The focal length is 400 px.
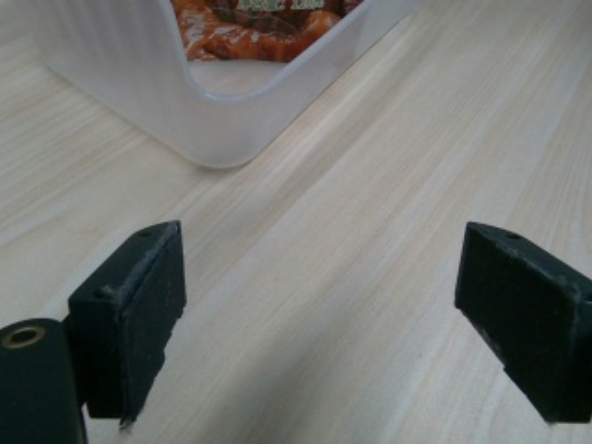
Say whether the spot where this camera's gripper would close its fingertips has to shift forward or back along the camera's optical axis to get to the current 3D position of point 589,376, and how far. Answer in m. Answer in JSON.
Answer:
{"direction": "back", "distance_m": 0.046}

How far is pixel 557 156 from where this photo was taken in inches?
8.68

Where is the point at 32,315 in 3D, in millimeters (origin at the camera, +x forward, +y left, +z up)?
(141, 95, -34)

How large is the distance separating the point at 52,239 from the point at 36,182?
0.031m

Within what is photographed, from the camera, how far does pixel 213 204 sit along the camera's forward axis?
0.176 m

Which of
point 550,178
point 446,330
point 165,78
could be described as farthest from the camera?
point 550,178

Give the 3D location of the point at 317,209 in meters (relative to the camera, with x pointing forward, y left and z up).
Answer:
(0.181, -0.009, 0.005)

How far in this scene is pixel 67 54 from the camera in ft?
0.566

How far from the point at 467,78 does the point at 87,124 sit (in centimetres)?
21.6

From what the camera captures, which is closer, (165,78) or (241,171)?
(165,78)

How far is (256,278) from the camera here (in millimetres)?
160

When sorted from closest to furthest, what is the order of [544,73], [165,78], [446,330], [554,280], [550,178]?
[554,280]
[165,78]
[446,330]
[550,178]
[544,73]

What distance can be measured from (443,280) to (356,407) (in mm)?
65

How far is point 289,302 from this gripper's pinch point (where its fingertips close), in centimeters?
5.0

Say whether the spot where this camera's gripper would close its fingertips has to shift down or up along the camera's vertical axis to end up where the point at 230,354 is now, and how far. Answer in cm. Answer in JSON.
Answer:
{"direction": "down", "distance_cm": 4.0}

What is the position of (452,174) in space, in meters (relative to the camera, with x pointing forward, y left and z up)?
(0.203, -0.078, 0.024)

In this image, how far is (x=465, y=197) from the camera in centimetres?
19.7

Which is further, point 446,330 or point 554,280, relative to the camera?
point 446,330

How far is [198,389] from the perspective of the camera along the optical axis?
0.136 m

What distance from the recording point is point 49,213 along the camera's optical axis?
163 millimetres

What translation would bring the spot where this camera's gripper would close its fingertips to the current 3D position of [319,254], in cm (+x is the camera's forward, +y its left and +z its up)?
(5.6, -0.3, -0.6)

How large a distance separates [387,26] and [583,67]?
138 millimetres

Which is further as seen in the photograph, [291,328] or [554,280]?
[291,328]

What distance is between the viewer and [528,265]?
75 mm

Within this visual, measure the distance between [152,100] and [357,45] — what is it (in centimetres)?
11.6

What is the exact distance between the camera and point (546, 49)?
0.909ft

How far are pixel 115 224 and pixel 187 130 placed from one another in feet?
0.164
